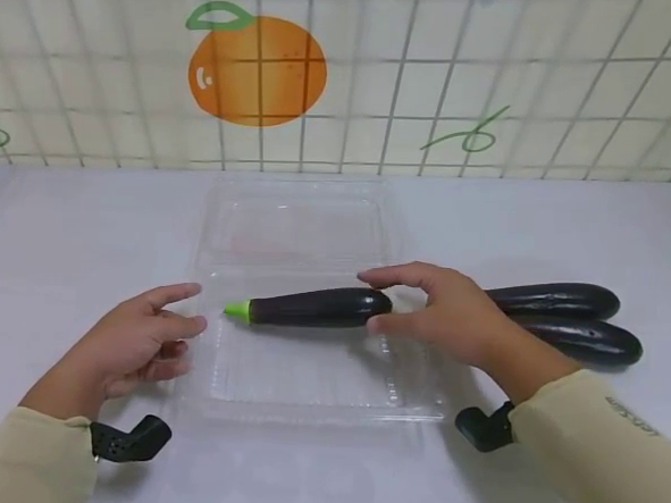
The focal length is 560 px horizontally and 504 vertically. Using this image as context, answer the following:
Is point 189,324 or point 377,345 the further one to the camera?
point 377,345

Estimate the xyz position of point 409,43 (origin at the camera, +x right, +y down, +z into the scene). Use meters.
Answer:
(0.076, -0.240, 0.586)

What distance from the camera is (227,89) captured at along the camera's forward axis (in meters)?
0.633

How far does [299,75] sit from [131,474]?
1.539 feet

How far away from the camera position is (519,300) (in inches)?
23.76

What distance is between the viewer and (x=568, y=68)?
632mm

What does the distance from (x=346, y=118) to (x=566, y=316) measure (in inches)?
12.88

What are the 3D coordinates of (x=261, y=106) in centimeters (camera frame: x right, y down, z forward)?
(-8.8, -19.2, 65.7)

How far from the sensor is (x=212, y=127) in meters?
0.683

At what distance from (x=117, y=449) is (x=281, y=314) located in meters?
0.217

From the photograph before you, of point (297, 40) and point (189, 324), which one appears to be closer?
point (189, 324)

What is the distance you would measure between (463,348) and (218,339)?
0.756ft

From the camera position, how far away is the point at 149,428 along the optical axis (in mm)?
424

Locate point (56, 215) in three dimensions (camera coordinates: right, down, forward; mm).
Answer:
(-357, -49, 674)

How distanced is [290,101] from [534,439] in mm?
445

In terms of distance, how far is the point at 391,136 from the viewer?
70.2 cm

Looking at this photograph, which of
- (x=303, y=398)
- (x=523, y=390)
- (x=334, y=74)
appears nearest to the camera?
(x=523, y=390)

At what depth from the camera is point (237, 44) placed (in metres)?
0.580

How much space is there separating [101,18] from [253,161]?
277 millimetres

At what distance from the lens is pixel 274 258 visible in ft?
2.058

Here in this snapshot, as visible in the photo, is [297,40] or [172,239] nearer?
[297,40]

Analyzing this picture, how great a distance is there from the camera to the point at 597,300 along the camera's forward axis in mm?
604

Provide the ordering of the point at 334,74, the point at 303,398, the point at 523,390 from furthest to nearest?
1. the point at 334,74
2. the point at 303,398
3. the point at 523,390
